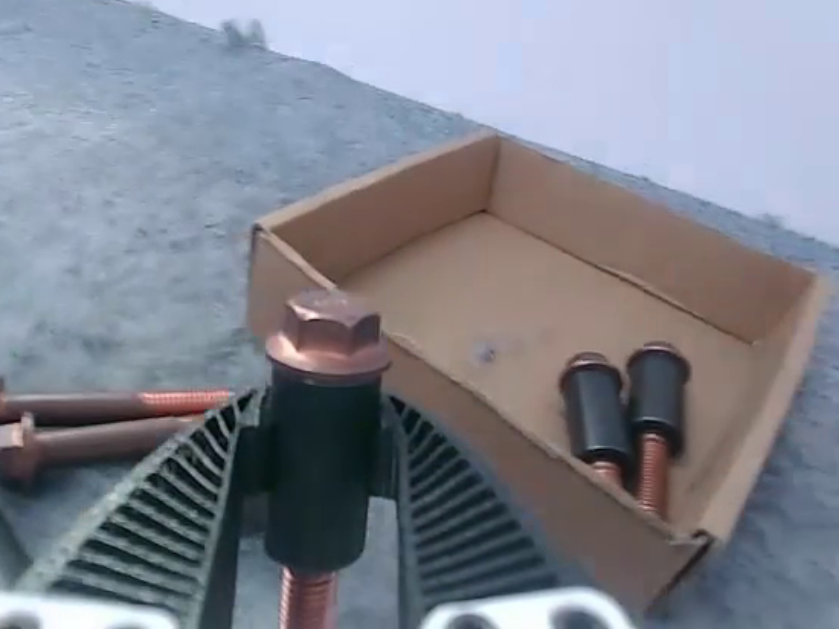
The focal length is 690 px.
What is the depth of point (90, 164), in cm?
32.3
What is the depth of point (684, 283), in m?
0.294
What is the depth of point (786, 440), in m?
0.244
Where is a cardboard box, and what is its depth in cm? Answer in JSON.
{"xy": [484, 246], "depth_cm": 31.5}
